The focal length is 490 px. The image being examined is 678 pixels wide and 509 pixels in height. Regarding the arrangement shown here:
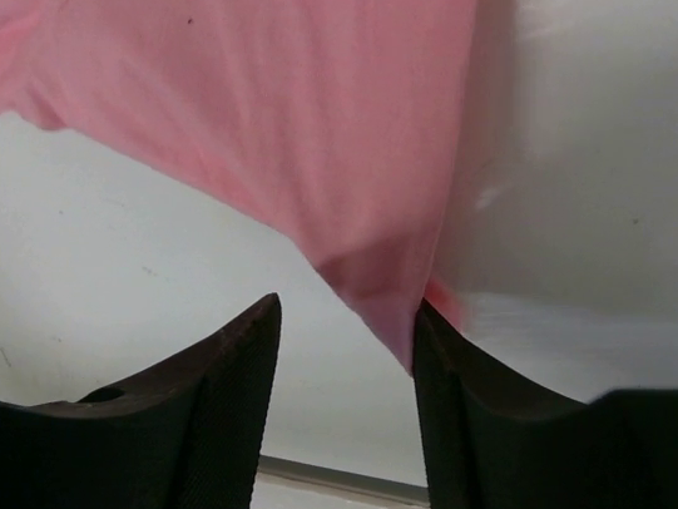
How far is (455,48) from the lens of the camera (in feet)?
0.36

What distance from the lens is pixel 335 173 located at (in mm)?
142

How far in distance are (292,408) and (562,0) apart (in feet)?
0.65

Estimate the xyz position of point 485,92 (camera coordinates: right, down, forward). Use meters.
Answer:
(0.035, -0.038, 0.113)

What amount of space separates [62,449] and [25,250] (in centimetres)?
28.6

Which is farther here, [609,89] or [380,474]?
[380,474]

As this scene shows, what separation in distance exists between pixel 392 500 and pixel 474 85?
0.629 ft

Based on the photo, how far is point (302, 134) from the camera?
0.14 meters

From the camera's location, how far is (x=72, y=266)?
0.27 m

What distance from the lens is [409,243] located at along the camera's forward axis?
14.3cm

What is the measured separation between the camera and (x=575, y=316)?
133 millimetres

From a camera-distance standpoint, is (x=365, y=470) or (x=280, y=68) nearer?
(x=280, y=68)

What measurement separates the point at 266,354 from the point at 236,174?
6.3 centimetres

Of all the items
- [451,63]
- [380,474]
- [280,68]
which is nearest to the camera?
[451,63]

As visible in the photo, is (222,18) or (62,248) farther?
(62,248)

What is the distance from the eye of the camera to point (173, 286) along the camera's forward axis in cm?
23.0

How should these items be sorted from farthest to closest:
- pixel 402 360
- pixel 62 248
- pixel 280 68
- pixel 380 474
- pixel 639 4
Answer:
1. pixel 62 248
2. pixel 380 474
3. pixel 402 360
4. pixel 280 68
5. pixel 639 4

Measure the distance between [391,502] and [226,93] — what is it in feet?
0.63

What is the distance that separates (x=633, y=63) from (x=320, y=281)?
0.12 meters

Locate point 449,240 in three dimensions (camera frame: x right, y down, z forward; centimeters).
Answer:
(3.2, -0.4, 14.1)

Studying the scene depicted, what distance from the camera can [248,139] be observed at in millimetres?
152

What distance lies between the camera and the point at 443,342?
10.5 centimetres

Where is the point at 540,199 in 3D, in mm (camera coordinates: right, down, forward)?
(51, -14, 120)
